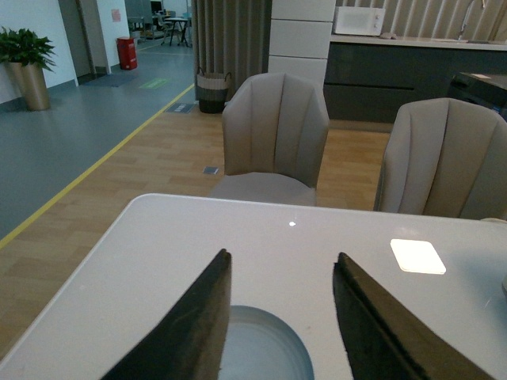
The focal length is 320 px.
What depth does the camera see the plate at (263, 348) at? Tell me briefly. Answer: 43.0 centimeters.
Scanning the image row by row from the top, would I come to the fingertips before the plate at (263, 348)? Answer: Yes.
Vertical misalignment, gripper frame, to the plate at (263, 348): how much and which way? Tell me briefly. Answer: I'd say 32.9 centimeters down.
